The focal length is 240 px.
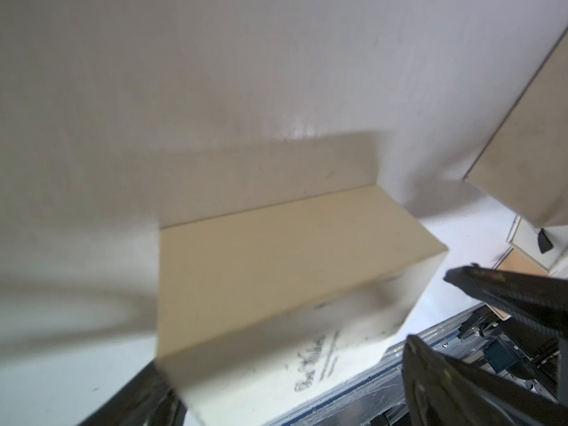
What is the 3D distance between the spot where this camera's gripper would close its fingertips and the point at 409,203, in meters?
0.078

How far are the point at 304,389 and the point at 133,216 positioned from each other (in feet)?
0.277

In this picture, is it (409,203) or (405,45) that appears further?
(409,203)

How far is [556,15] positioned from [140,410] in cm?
17.3

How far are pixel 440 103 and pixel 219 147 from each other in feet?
0.250

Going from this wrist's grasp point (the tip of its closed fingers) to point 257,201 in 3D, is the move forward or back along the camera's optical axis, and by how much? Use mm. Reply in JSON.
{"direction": "back", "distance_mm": 18}

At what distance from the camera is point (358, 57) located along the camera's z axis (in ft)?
0.199

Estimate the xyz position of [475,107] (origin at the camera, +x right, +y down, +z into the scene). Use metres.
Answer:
(0.074, -0.038, 0.087)

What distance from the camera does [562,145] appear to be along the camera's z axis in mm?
89

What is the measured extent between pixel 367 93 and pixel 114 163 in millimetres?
68

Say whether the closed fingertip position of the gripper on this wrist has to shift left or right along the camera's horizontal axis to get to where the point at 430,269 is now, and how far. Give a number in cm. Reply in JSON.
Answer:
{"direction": "right", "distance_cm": 3.9}

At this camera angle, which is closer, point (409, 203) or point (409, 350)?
point (409, 350)

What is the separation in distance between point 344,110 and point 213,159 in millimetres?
39

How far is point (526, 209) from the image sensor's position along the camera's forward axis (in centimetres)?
9.9

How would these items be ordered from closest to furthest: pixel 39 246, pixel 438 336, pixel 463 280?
pixel 39 246 → pixel 463 280 → pixel 438 336

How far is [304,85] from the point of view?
61 mm

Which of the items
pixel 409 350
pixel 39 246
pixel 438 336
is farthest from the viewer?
pixel 438 336

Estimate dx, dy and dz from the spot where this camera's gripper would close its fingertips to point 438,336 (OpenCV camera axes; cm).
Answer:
(20.8, 11.0, 22.1)

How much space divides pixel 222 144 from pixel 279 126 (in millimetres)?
16

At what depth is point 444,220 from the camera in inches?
5.29

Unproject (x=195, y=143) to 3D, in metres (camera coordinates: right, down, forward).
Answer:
(-0.022, -0.016, 0.061)

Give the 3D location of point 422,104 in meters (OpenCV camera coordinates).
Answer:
(0.047, -0.034, 0.077)

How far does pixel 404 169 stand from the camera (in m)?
0.094

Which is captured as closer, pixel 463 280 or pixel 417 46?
pixel 417 46

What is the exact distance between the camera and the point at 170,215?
70 mm

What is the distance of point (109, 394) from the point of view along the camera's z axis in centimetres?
11.3

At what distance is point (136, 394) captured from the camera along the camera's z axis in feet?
0.221
